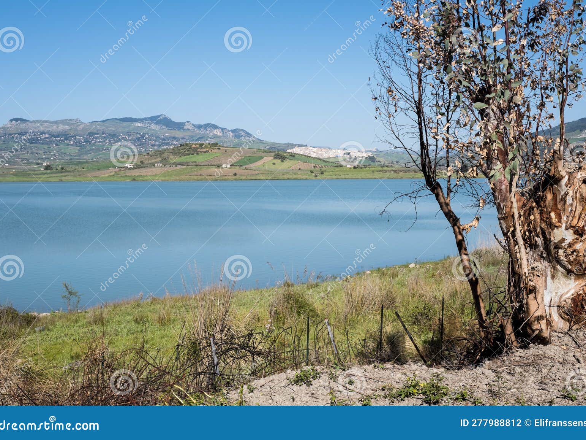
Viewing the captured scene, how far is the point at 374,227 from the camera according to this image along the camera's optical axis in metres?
25.8

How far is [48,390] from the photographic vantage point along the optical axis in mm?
3800

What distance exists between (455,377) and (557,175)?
1.92 meters

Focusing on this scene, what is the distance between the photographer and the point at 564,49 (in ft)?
13.7

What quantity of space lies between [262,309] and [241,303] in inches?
41.4

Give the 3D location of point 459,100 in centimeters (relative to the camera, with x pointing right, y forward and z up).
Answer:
(132, 363, 94)

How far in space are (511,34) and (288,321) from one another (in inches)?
188

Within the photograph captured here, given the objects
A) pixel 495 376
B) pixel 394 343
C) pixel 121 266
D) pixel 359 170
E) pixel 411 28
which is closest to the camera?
pixel 495 376

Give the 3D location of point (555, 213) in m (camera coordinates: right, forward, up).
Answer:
(2.27, 3.97, 0.06)

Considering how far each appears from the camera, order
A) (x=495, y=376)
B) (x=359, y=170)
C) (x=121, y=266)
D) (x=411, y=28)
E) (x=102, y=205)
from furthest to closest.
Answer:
(x=359, y=170) → (x=102, y=205) → (x=121, y=266) → (x=411, y=28) → (x=495, y=376)

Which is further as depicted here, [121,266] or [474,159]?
[121,266]

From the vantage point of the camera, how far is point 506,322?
4038 mm

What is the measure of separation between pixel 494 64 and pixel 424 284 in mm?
5661

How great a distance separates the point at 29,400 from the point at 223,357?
5.32 feet

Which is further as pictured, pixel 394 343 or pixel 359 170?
pixel 359 170

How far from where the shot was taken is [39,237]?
23.1 m

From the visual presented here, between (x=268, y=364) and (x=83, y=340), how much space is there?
13.4 ft

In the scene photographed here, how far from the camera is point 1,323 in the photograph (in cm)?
739

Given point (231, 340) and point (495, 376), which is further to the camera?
point (231, 340)

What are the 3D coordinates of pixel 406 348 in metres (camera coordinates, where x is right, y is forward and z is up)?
(1.30, 5.28, -1.47)

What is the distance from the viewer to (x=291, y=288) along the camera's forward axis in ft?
26.6

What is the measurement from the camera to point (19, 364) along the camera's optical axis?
175 inches

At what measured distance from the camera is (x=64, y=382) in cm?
403
